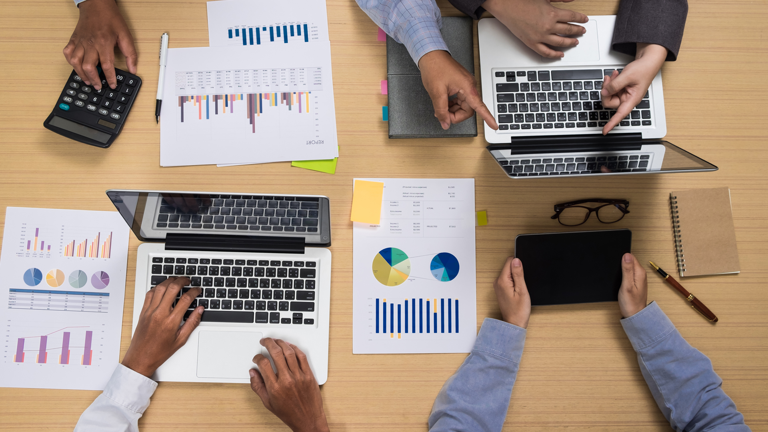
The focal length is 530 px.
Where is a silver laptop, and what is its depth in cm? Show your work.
Pixel: (570, 110)
Edge pixels: (480, 66), (713, 170)
Size in the image = √((713 - 480)² + (170 - 66)²) = 255 px
Real size ≈ 41.8 cm
Distance = focal length × real size / size in the image = 530 × 41.8 / 255 = 86.9 cm
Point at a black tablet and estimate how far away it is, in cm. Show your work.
Pixel: (573, 265)
Edge pixels: (524, 269), (621, 261)
Size in the image = √((621 - 524)² + (269 - 261)²) = 97 px
Real size ≈ 16.1 cm
Distance = focal length × real size / size in the image = 530 × 16.1 / 97 = 88.0 cm
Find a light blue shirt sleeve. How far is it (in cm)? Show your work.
Pixel: (680, 376)
Edge pixels: (633, 316), (723, 431)
Size in the image = √((723 - 633)² + (431 - 316)²) = 146 px
Real size ≈ 23.6 cm
Distance = focal length × real size / size in the image = 530 × 23.6 / 146 = 85.7 cm
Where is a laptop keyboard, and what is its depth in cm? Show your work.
Pixel: (246, 287)
Edge pixels: (152, 274), (315, 298)
Size in the image = √((315 - 152)² + (298 - 274)²) = 165 px
Real size ≈ 26.7 cm
Distance = focal length × real size / size in the image = 530 × 26.7 / 165 = 85.8 cm
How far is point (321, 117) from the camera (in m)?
0.898
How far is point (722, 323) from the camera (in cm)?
89.3
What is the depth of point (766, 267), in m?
0.903
